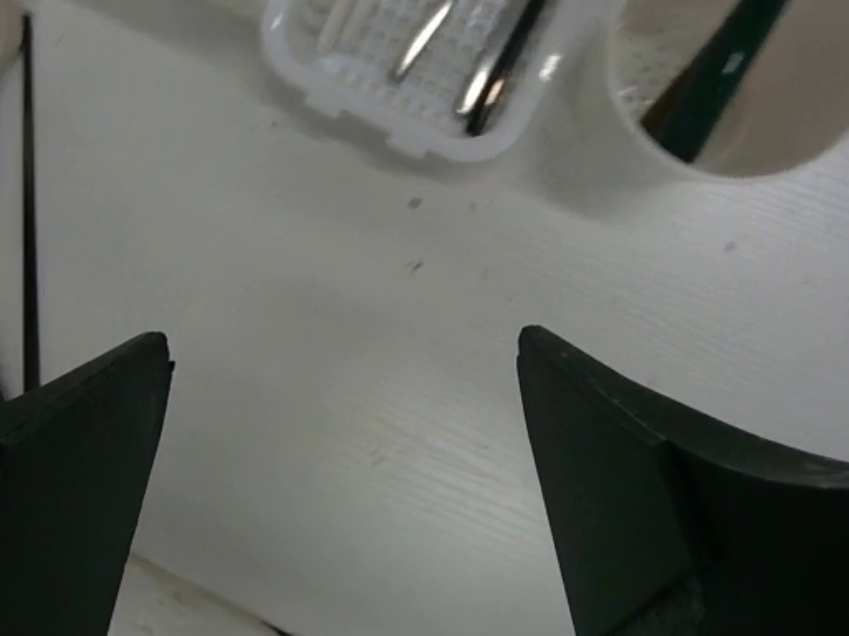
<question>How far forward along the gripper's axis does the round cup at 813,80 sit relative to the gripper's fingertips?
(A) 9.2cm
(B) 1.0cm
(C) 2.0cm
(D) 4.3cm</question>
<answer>(A) 9.2cm</answer>
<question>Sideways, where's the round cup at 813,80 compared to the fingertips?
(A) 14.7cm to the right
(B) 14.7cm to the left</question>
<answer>(A) 14.7cm to the right</answer>
